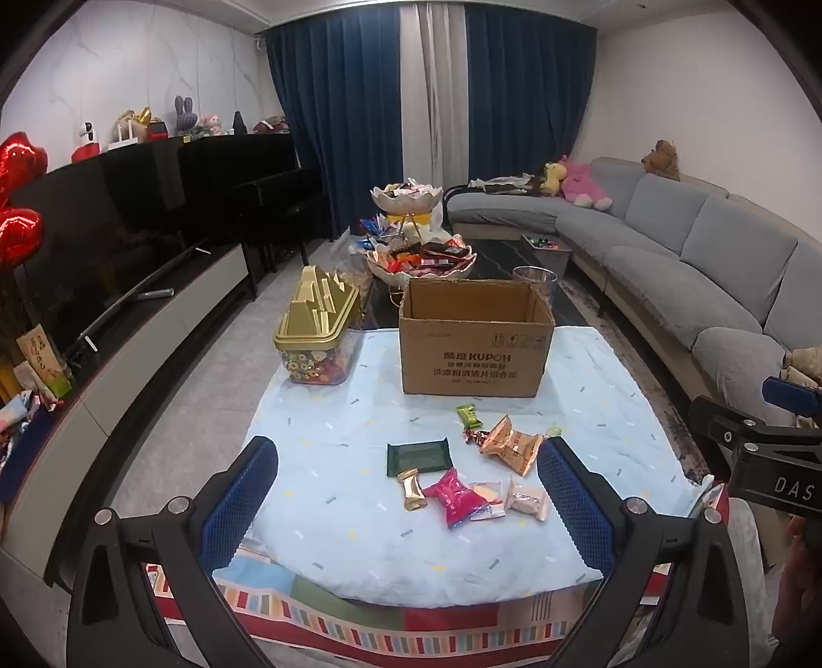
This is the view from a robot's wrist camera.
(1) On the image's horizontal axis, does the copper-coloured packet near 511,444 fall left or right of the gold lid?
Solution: right
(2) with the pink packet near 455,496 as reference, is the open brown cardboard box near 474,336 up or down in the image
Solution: up
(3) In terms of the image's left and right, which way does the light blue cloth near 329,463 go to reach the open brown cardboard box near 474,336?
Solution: right
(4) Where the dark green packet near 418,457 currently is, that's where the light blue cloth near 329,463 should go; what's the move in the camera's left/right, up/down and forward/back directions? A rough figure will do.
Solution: right 5 inches / up 1 inch / back 0 inches
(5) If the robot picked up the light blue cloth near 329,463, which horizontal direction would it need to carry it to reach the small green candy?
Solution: right
